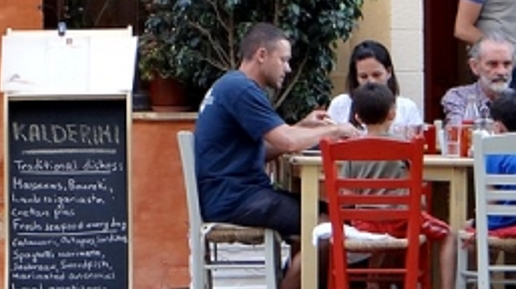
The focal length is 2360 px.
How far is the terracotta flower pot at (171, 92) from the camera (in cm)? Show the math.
Edge pixels: (148, 94), (187, 94)
True span ~ 22.8 cm
Span in the image = 187 - 148 = 39 px
Distance = focal length * true span / span in the image = 2360 * 22.8 / 39 = 1379.7 cm
